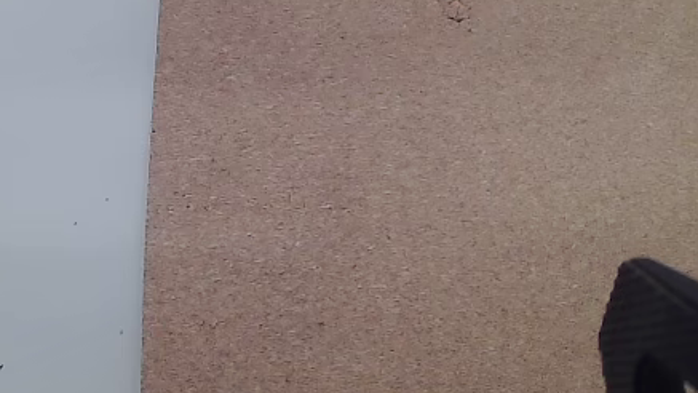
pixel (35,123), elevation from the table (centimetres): 0.0
